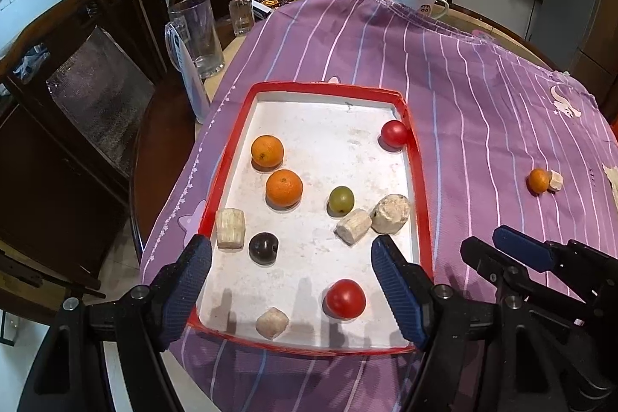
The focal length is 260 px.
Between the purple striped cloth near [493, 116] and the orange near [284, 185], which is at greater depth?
The purple striped cloth.
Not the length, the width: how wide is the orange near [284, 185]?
3.5 cm.
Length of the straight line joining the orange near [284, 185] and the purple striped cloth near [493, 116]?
35.3 cm.
